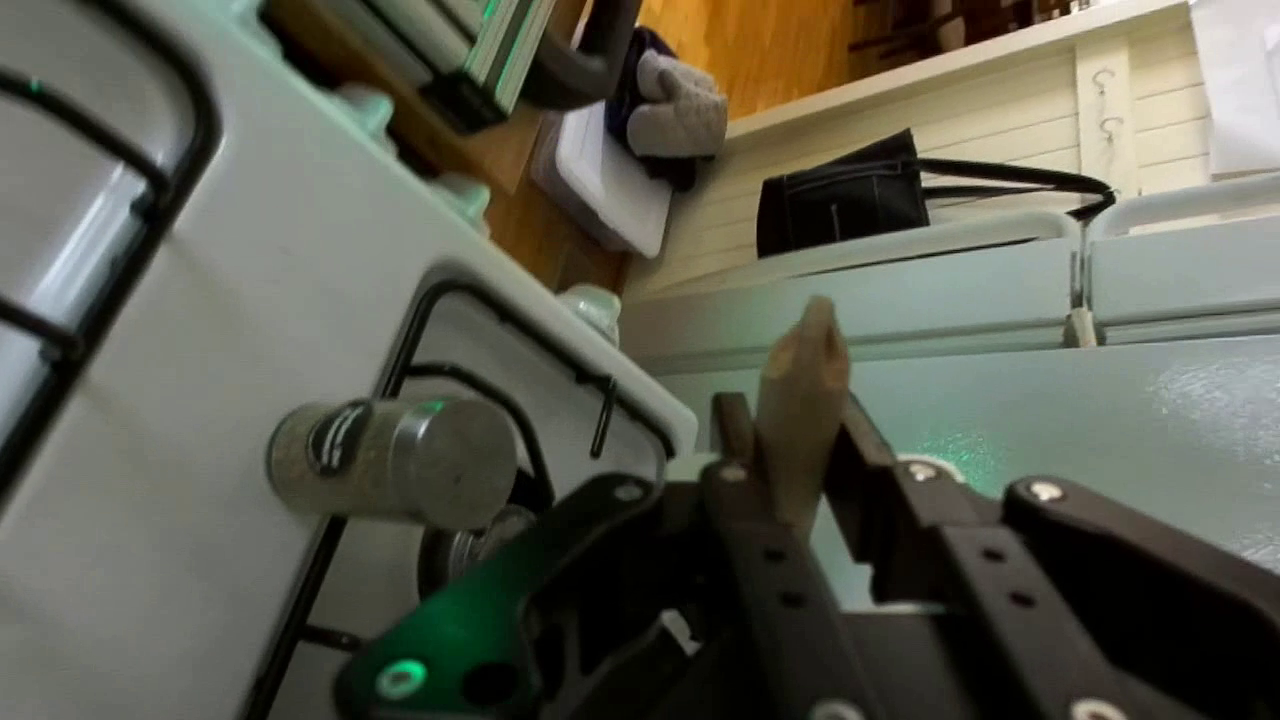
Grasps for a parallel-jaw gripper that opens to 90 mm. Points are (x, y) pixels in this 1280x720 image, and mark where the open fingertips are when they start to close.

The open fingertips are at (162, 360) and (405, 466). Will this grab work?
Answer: No

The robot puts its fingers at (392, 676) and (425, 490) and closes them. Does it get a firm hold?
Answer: No

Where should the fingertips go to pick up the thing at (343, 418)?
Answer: [[404, 558], [419, 368]]

